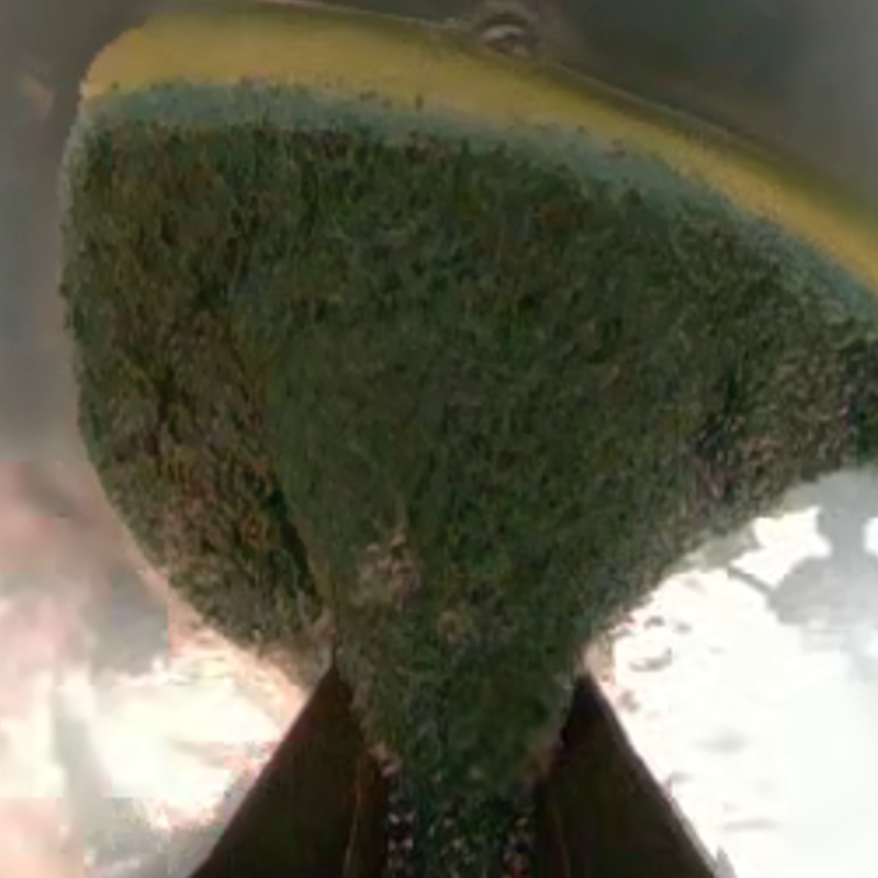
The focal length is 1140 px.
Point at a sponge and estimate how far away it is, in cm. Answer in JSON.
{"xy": [449, 414], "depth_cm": 7.3}
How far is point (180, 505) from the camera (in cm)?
8.1
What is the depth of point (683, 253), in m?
0.07
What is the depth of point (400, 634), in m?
0.07
